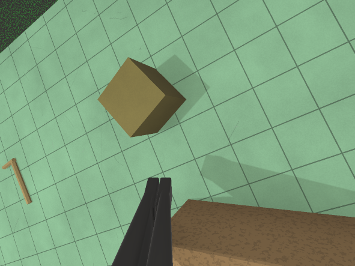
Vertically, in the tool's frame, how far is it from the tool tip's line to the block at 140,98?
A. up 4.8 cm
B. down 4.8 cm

A

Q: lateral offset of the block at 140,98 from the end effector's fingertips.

left 1.4 cm

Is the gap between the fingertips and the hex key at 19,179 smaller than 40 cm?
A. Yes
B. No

A

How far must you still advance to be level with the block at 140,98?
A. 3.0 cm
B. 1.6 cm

A

